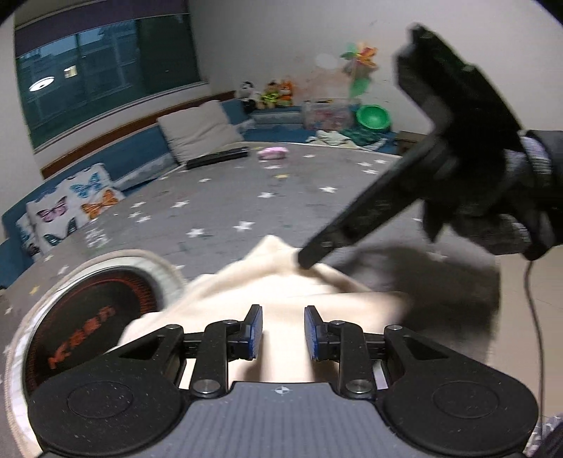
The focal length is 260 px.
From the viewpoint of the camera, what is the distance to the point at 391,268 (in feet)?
0.793

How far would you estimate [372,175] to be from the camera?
41.9 centimetres

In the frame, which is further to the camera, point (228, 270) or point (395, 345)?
point (228, 270)

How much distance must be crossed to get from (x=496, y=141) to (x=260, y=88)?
259.6 cm

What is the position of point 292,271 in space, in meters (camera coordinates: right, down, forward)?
(0.008, 0.022, 0.233)

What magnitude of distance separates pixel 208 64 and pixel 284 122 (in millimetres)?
1391

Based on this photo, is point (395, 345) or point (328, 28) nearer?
point (395, 345)

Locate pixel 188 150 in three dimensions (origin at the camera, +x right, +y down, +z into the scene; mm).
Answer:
(-712, -720, 1773)

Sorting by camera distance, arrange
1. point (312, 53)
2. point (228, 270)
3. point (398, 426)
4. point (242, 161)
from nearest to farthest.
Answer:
point (398, 426)
point (228, 270)
point (242, 161)
point (312, 53)

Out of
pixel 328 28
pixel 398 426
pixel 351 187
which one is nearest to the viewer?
pixel 398 426

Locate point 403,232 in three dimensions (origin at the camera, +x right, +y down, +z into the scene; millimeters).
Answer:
(138, -17, 283)

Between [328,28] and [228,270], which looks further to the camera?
[328,28]

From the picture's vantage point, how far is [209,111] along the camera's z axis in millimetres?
1879

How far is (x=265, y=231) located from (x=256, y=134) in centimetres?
205.6

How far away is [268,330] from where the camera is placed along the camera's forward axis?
175 mm

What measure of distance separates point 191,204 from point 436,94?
40.0 cm

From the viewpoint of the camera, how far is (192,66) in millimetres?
2414

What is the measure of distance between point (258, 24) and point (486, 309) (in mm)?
2664

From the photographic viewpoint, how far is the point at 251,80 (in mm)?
2208

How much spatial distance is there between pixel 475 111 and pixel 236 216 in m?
0.317

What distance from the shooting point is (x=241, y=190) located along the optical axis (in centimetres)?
43.9

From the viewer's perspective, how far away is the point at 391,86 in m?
1.526

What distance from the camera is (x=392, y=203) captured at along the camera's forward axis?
136 millimetres
